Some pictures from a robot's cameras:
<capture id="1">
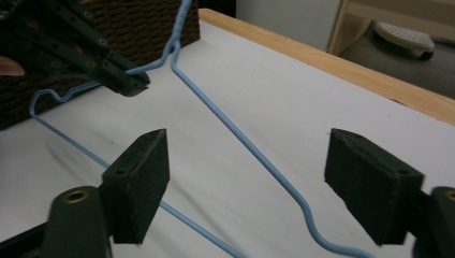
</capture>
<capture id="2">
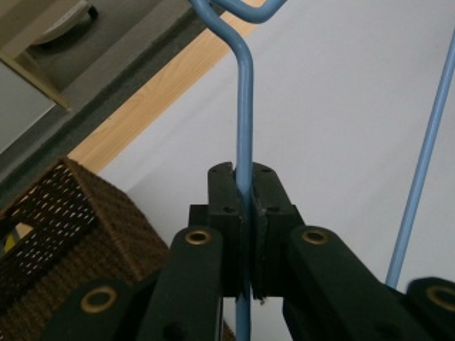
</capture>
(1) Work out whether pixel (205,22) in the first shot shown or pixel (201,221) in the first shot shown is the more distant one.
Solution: pixel (205,22) in the first shot shown
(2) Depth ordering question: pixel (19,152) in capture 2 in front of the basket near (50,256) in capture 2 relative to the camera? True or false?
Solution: False
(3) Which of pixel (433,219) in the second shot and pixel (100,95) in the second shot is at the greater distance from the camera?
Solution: pixel (100,95) in the second shot
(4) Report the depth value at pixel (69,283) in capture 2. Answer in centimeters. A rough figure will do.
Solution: 37
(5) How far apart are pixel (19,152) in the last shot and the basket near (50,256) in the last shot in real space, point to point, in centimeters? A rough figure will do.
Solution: 117
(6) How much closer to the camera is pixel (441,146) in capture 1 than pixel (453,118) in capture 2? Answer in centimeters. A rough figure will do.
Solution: 7
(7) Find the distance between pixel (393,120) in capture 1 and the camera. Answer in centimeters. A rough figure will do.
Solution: 31
